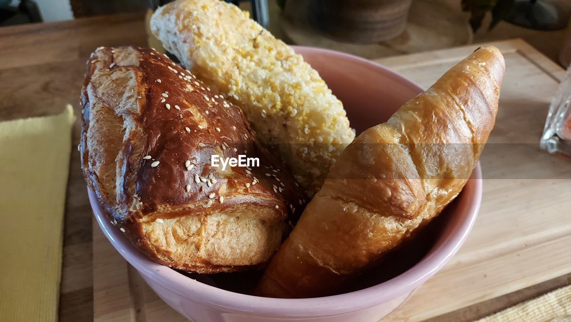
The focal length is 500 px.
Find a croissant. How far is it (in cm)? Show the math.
Position in the image: (391, 181)
Edges: (277, 297), (503, 61)
Size in pixels = sqrt((503 - 277)**2 + (297 - 61)**2) = 327 px
Real size ~ 15.8 cm
Distance = focal length * real size / size in pixels = 500 * 15.8 / 327 = 24.2 cm
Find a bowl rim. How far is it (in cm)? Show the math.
Position in the image: (307, 303)
Edges: (144, 278), (473, 223)
Size in pixels = sqrt((473 - 144)**2 + (278 - 223)**2) = 334 px
Real size ~ 14.8 cm
Distance = focal length * real size / size in pixels = 500 * 14.8 / 334 = 22.2 cm
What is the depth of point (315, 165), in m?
0.293
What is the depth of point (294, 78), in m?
0.291
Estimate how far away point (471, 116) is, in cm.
24.5
